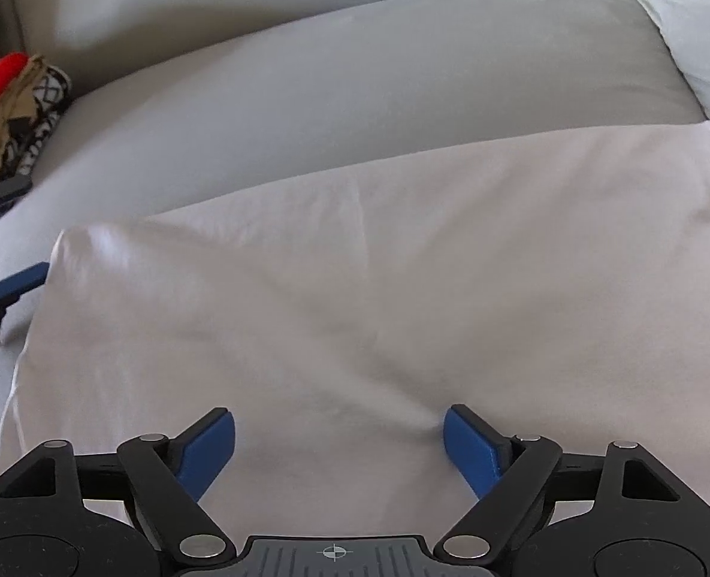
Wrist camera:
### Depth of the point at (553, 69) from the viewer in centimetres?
27.2 cm

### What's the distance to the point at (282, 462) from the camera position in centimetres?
15.2 cm

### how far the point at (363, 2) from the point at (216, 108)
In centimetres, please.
21.7 cm

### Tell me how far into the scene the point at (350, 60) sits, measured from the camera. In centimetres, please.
33.2 cm

